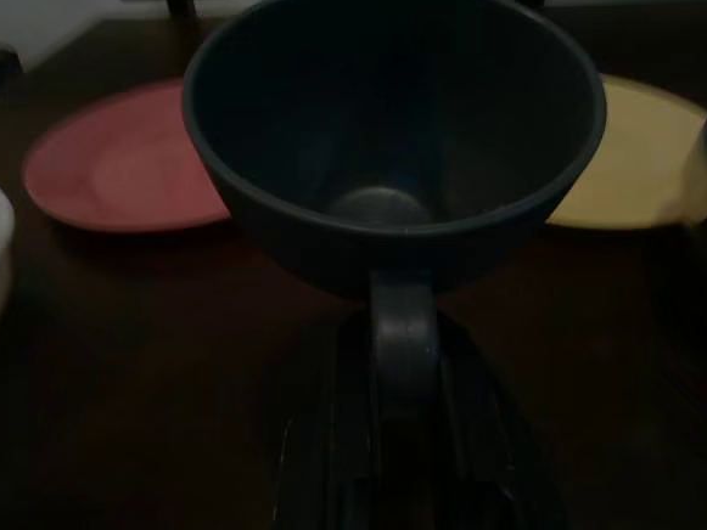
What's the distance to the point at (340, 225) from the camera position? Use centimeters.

7.9 cm

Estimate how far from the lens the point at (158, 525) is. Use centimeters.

15.9 cm

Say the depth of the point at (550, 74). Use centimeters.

11.8 cm

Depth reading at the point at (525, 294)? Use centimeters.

23.0 cm

